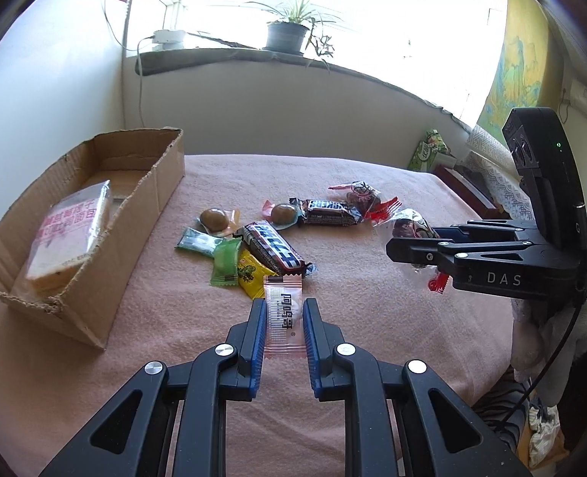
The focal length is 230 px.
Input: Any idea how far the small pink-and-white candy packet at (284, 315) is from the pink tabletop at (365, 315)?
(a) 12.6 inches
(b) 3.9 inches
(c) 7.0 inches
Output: (b) 3.9 inches
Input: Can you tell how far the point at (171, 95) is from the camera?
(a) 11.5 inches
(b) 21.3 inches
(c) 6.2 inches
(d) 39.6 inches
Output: (b) 21.3 inches
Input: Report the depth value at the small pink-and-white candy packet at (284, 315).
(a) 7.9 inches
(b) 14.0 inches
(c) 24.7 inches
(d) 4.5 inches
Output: (d) 4.5 inches
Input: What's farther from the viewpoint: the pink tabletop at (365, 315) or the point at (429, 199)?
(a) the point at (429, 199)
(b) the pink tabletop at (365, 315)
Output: (a) the point at (429, 199)
